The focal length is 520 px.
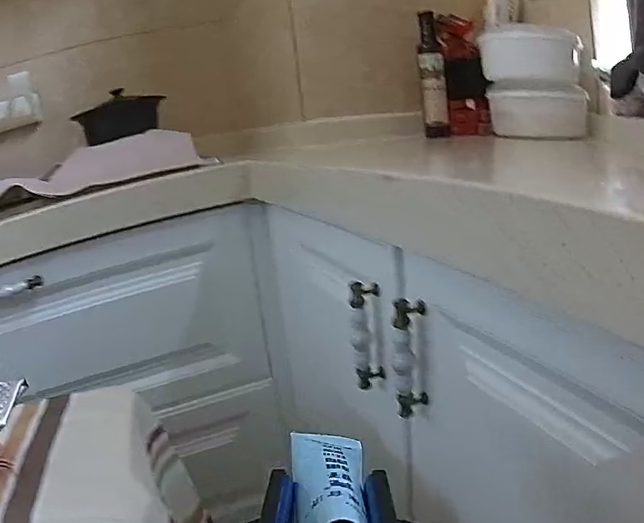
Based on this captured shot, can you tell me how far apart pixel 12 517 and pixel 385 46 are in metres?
0.92

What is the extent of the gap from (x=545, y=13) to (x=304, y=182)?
2.175 feet

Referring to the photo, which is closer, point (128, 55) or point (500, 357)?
point (500, 357)

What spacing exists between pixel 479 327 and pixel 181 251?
535mm

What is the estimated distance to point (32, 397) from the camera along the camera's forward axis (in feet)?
2.37

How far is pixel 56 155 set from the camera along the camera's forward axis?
45.40 inches

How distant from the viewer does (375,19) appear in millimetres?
895

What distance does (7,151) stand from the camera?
3.609ft

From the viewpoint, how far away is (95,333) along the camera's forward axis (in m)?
0.75

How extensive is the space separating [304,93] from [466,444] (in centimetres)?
66.7

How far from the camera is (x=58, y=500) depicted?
0.32 m

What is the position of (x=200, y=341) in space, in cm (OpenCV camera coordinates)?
(-20.2, 12.8, 82.9)

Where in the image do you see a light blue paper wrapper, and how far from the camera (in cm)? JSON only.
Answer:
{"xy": [331, 515], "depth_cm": 9.7}

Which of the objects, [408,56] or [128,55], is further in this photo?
[128,55]

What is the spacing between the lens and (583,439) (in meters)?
0.29

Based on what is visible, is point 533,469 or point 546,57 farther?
point 546,57

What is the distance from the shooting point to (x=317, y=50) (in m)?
0.87

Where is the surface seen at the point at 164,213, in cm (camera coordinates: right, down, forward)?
(-23.5, -7.7, 74.7)

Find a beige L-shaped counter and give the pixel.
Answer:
(623,195)
